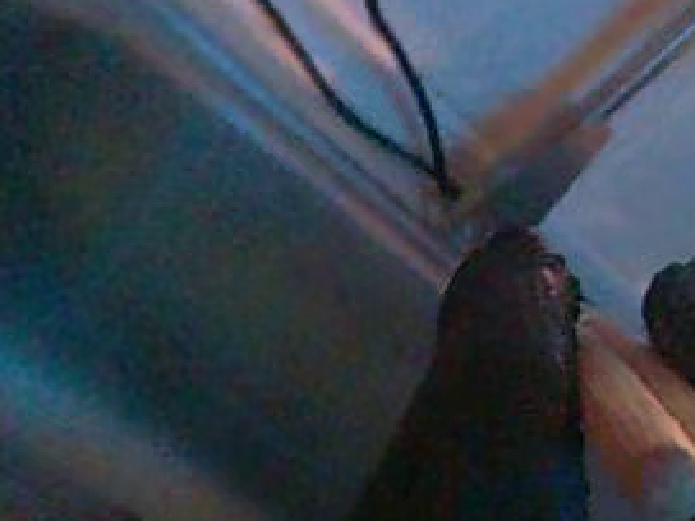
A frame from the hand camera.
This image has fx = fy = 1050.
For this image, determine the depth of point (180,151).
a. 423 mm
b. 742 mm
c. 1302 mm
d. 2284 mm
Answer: a
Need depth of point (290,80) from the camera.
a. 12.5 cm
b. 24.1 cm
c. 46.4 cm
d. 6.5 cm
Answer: c
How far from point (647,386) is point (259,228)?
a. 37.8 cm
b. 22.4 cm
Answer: a
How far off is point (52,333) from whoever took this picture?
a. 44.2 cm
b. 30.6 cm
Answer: a
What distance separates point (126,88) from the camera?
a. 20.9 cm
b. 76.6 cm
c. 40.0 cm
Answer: c
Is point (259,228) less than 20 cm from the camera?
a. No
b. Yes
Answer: a
